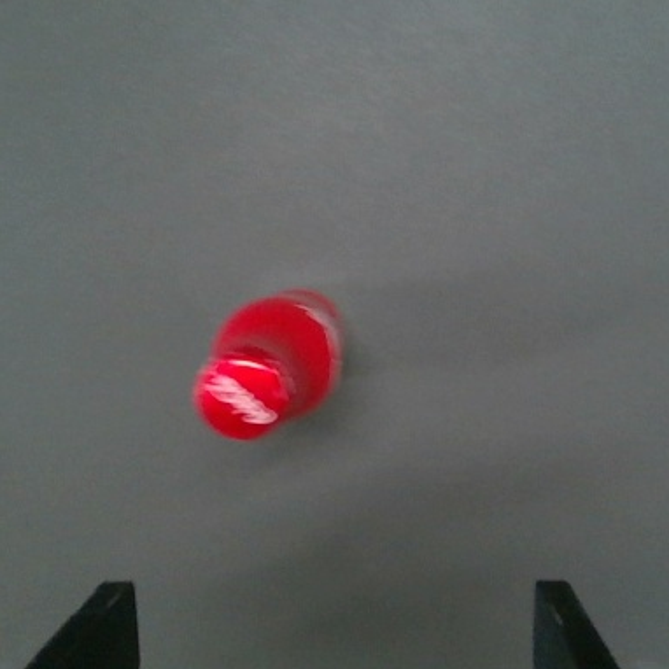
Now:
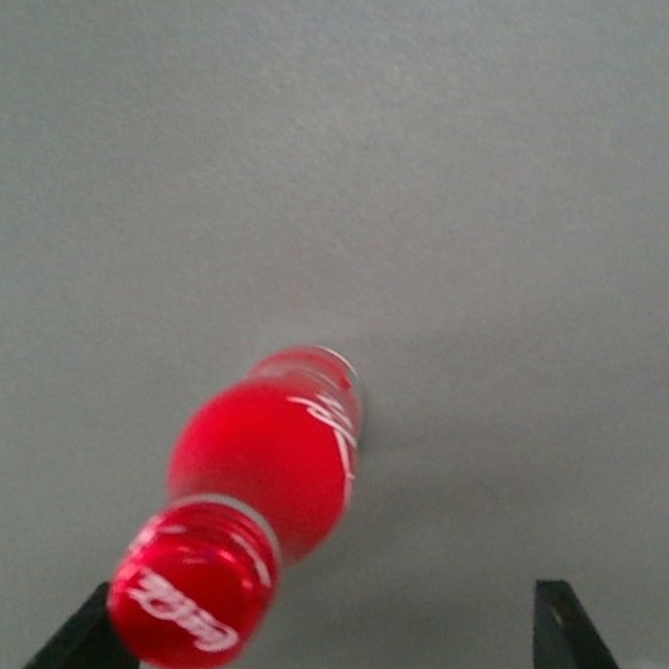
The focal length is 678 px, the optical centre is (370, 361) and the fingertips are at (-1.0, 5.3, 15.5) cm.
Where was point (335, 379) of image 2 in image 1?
[326, 307]
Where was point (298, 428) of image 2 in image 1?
[303, 321]
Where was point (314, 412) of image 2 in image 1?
[313, 316]
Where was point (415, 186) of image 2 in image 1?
[393, 167]
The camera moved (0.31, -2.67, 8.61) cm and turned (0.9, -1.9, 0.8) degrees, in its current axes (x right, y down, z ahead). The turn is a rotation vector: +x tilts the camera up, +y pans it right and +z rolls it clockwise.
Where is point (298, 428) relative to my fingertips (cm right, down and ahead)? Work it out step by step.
Same point in image 1: (303, 321)
Lens distortion: small
Corrected for the turn = (303, 321) rotated by (-0.9, 1.9, -0.8) degrees = (325, 333)
Disparity in y = 333 − 428 = -95 px
Pixels from centre = 333 − 361 = -28 px
Depth = (focal length × move down − pixels from centre × move ahead) / disparity = (678 × (-2.67) − (-28) × 8.61) / (-95) = (-1810.26 − (-241.08)) / (-95) = -1569.18 / (-95) = 16.5 cm
Right of the camera = (x − centre x) × depth / focal length = (298 − 370) × 16.5 / 678 = -1.8 cm
Down from the camera = (y − centre y) × depth / focal length = (428 − 361) × 16.5 / 678 = 1.6 cm
Offset = (right, down, depth) − fingertips = (-1.8, 1.6, 16.5) − (-1.0, 5.3, 15.5) = (-0.8, -3.7, 1.0) cm
Between the fingers? no
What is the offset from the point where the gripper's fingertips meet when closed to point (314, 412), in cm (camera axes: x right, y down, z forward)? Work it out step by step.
Same point in image 1: (313, 316)
Lens distortion: small
Corrected for the turn = (313, 316) rotated by (-0.9, 1.9, -0.8) degrees = (335, 327)
Disparity in y = 327 − 412 = -85 px
Pixels from centre = 327 − 361 = -34 px
Depth = (focal length × move down − pixels from centre × move ahead) / disparity = (678 × (-2.67) − (-34) × 8.61) / (-85) = (-1810.26 − (-292.74)) / (-85) = -1517.52 / (-85) = 17.9 cm
Right of the camera = (x − centre x) × depth / focal length = (314 − 370) × 17.9 / 678 = -1.5 cm
Down from the camera = (y − centre y) × depth / focal length = (412 − 361) × 17.9 / 678 = 1.3 cm
Offset = (right, down, depth) − fingertips = (-1.5, 1.3, 17.9) − (-1.0, 5.3, 15.5) = (-0.5, -4.0, 2.4) cm
Between the fingers? no
